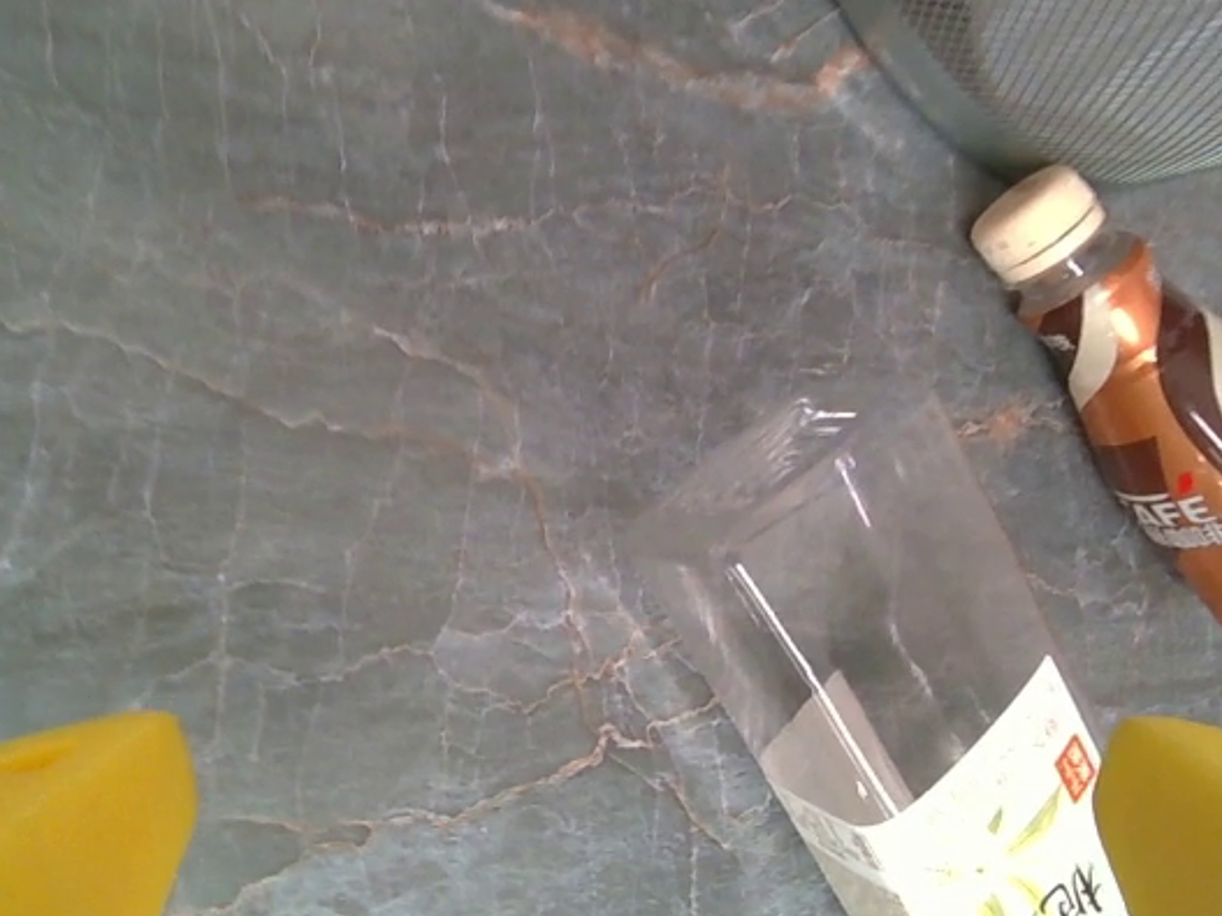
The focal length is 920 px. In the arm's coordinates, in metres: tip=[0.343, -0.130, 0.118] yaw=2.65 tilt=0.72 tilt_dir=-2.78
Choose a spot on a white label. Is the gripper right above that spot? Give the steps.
White label: pixel (995, 866)
Where the gripper would land: (388, 626)
Gap right in the image ≈ 0.117 m
Gap up in the image ≈ -0.054 m
Image right, in the arm's axes = (cos(yaw), sin(yaw)) = (cos(2.65), sin(2.65)) = (-0.882, 0.472)
Image up, in the arm's axes = (-sin(yaw), cos(yaw)) = (-0.472, -0.882)
Move = gap right × image right + gap up × image up = 0.117 × (-0.882, 0.472) + (-0.054) × (-0.472, -0.882) = (-0.078, 0.103) m
Goal = tip + move = (0.343, -0.130) + (-0.078, 0.103) = (0.265, -0.027) m
Length of the move = √((-0.078)² + 0.103²) = 0.129 m
Lined up (within 0.02 m)? 0.129 ≥ 0.02, so no
